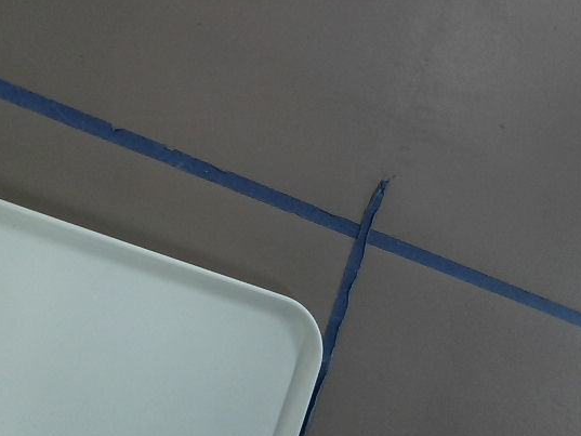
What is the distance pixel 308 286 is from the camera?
1.035 ft

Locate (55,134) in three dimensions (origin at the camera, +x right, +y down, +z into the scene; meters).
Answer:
(-0.128, -0.046, 0.271)

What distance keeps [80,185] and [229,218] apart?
0.086 metres

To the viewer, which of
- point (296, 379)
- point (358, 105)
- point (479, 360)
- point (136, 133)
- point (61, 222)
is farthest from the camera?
point (479, 360)

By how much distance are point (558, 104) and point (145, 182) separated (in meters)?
0.309

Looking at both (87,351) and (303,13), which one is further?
(303,13)

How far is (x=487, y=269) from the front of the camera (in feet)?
1.180

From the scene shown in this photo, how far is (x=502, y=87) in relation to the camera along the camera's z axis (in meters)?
0.369

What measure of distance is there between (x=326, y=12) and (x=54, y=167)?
0.193 m

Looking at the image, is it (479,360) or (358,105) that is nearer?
(358,105)

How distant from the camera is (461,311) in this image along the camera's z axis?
35.1 cm

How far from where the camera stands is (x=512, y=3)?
0.375 meters

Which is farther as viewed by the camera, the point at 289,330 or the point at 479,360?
the point at 479,360

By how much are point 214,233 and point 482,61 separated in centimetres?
22.9

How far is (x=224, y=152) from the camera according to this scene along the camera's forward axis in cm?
30.1

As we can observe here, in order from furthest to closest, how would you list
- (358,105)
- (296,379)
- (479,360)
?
1. (479,360)
2. (358,105)
3. (296,379)

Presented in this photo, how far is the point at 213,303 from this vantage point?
293mm

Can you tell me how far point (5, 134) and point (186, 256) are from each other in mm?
117

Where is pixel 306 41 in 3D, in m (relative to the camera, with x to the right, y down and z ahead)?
(0.010, -0.112, 0.321)

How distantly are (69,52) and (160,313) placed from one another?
154mm

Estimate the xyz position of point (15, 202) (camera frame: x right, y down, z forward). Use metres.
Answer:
(-0.146, -0.008, 0.263)

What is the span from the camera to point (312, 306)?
316 millimetres

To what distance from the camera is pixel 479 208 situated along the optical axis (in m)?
0.359
